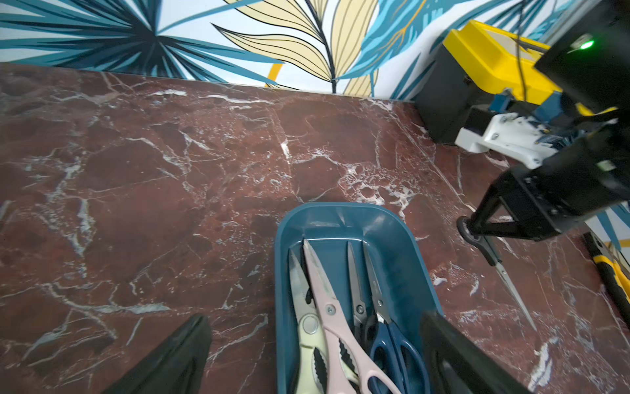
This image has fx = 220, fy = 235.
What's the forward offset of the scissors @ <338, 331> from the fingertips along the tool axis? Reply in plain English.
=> The remaining forward travel before the fingers are even with the scissors @ <338, 331> is 77 mm.
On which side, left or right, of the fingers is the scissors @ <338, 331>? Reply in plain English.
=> To grasp the scissors @ <338, 331>, the jaws have to slide right.
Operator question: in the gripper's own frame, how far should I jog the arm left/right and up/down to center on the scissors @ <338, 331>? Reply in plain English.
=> The alignment correction needed for the scissors @ <338, 331> in the gripper's own frame is 23 mm right and 125 mm down.
